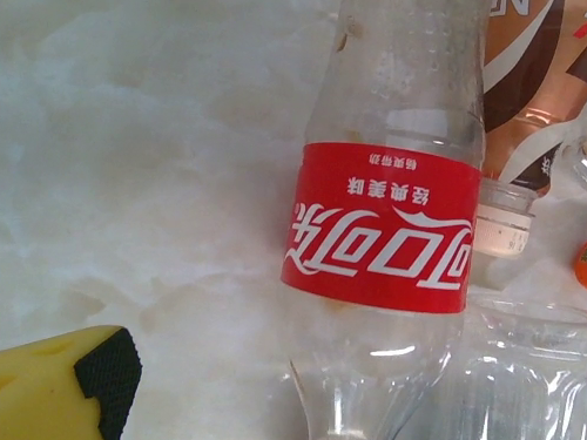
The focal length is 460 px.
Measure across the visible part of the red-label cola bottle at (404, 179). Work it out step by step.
Actual size ≈ 5.6 cm
Edges: (301, 167), (477, 188)
Apparent size = √((477 - 301)² + (188 - 167)²) = 177 px
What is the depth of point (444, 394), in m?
0.199
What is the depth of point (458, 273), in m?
0.140
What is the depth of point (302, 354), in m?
0.138
